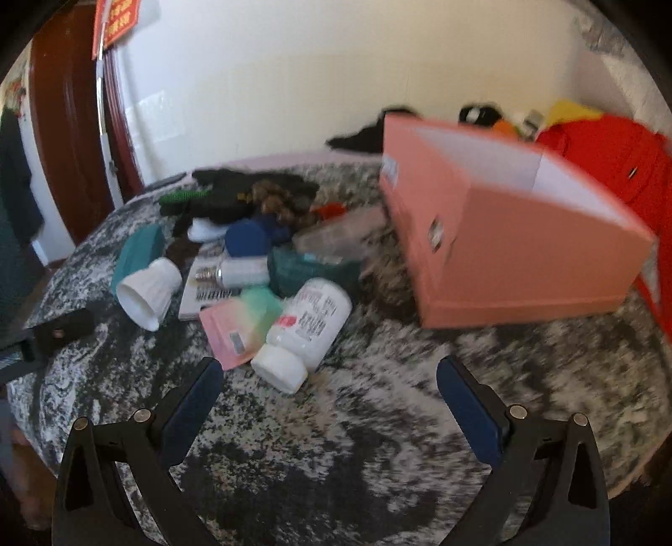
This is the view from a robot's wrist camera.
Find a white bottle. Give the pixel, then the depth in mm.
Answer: (x=308, y=332), 175 mm
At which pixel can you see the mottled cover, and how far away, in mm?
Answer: (x=378, y=441), 149 mm
